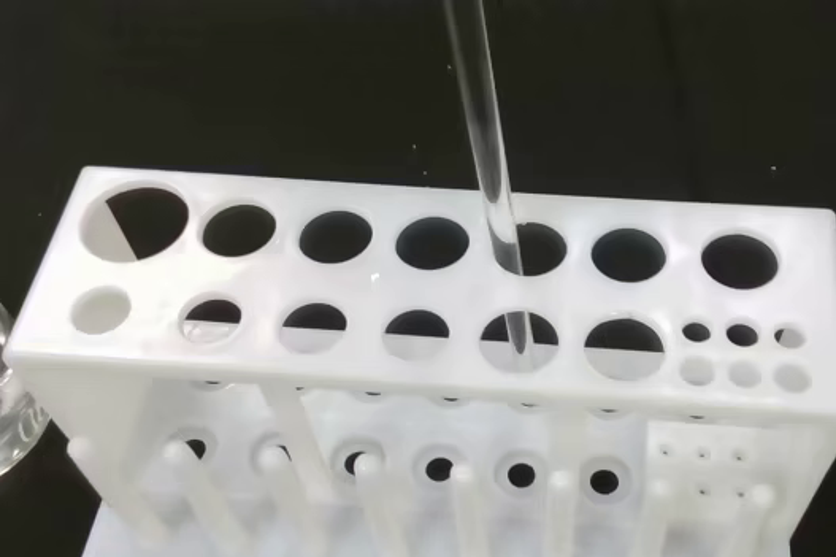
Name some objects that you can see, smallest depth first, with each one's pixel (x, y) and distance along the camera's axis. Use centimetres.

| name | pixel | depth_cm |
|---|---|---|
| glass stirring rod | [483, 137] | 23.1 |
| clear glass beaker | [23, 421] | 33.7 |

